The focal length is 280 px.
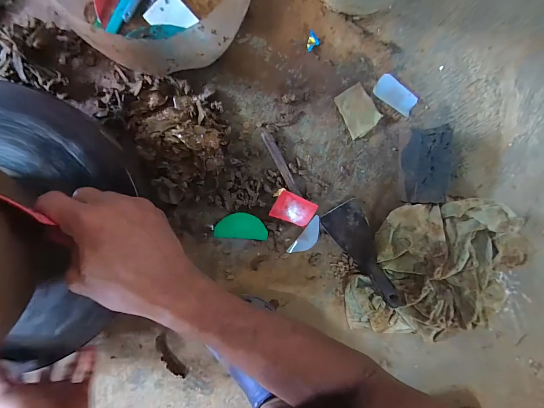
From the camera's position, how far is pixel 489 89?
20.16 inches

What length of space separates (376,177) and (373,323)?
0.824 ft

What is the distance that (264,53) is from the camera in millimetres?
445

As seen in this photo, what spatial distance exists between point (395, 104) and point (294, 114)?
179mm

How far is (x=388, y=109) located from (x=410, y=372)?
0.472 m

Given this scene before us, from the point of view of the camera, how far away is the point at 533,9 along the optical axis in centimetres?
49.5

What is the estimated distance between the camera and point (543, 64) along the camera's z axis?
516 millimetres

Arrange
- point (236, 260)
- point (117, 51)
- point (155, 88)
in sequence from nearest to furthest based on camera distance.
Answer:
point (117, 51), point (155, 88), point (236, 260)

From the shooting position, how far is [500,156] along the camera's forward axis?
52.5 cm

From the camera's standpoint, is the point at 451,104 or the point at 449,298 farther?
the point at 451,104

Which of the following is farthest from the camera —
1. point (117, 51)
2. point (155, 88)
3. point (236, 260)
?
point (236, 260)

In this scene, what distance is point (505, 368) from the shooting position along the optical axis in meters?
0.535

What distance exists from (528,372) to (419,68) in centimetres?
61.5

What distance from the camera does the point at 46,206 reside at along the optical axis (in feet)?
0.729

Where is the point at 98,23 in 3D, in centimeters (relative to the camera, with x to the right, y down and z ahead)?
(-24.4, -25.3, 39.5)

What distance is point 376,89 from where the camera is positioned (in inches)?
18.68

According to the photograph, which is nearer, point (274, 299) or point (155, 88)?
point (155, 88)

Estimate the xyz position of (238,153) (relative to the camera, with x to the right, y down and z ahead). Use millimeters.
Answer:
(-53, -82, 451)

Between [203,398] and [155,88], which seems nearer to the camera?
[155,88]

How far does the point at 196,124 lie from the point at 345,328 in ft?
1.381

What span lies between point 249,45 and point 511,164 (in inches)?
20.62

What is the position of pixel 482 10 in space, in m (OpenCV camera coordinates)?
(0.376, -0.345, 0.503)

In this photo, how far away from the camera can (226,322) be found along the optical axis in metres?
0.243
